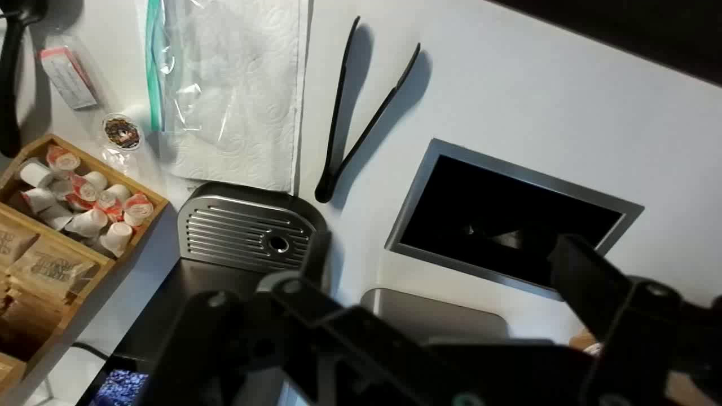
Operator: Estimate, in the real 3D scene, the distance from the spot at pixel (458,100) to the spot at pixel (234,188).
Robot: approx 31.0cm
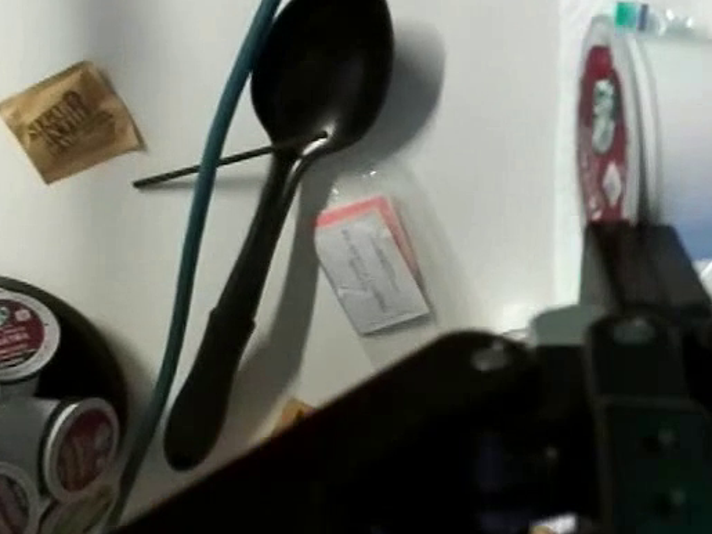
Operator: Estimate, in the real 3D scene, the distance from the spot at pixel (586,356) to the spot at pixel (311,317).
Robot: approx 43.7cm
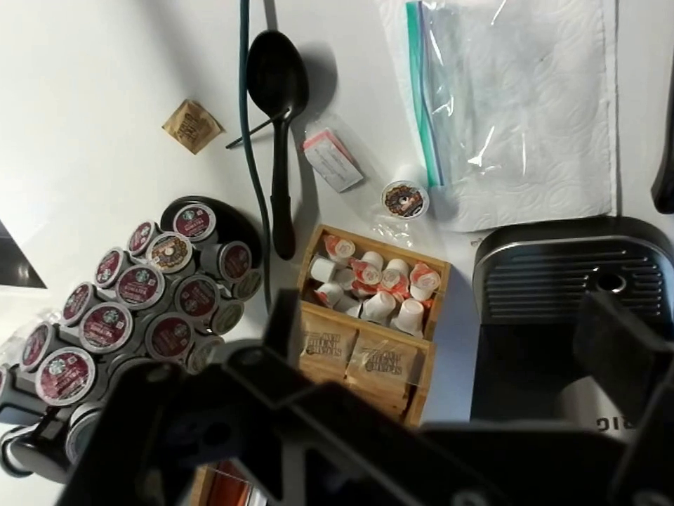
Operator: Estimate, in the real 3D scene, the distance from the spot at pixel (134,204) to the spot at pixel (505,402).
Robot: approx 54.4cm
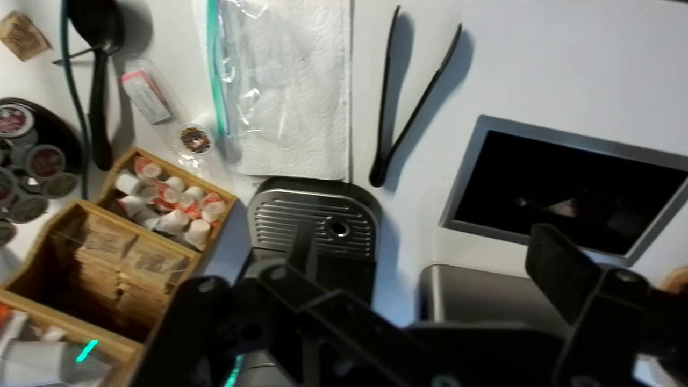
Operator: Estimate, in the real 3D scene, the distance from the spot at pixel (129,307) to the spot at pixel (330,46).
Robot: approx 42.9cm
